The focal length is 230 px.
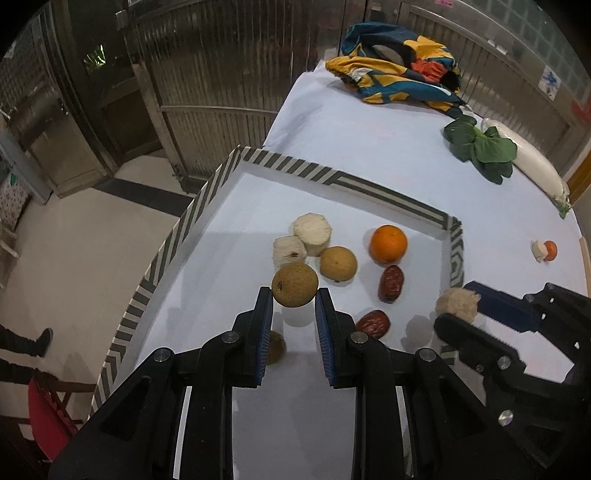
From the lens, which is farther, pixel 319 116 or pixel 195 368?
pixel 319 116

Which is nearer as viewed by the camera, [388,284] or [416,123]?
[388,284]

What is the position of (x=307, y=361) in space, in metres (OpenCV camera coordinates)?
(0.011, 0.086, 0.147)

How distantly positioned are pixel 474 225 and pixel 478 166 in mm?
133

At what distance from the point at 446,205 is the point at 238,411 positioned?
288mm

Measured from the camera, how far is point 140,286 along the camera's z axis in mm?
132

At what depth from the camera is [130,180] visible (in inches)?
49.98

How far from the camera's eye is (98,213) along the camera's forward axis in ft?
3.726

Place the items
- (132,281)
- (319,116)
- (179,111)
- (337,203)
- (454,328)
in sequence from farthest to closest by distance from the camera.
(132,281) → (179,111) → (319,116) → (337,203) → (454,328)

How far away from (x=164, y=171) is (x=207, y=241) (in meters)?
1.427

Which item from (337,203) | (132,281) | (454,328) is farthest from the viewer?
(132,281)

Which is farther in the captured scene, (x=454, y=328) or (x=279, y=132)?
(x=279, y=132)

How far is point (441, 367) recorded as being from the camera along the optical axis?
57 mm

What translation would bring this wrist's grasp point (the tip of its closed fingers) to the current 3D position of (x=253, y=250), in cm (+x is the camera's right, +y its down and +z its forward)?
(-3.2, -2.7, 5.7)

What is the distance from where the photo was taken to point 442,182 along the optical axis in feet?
0.780

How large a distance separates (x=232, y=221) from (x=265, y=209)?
0.032m

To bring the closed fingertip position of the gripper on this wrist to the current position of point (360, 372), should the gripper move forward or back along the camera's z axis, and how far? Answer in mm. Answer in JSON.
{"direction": "back", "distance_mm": 65}

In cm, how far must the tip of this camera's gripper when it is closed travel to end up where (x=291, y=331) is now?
4.1

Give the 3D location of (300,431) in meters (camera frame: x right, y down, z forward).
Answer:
(0.006, 0.135, 0.120)

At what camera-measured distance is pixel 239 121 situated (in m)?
0.720

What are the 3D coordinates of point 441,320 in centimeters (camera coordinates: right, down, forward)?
(8.0, 4.2, 9.8)

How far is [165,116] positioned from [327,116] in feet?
2.751

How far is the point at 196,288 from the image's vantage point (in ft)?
0.553

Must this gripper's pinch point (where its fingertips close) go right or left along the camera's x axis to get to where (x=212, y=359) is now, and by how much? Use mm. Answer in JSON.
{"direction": "left", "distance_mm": 27}

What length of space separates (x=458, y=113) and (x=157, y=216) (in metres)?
1.374

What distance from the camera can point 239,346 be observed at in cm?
7.6

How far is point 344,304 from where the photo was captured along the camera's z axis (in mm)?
167
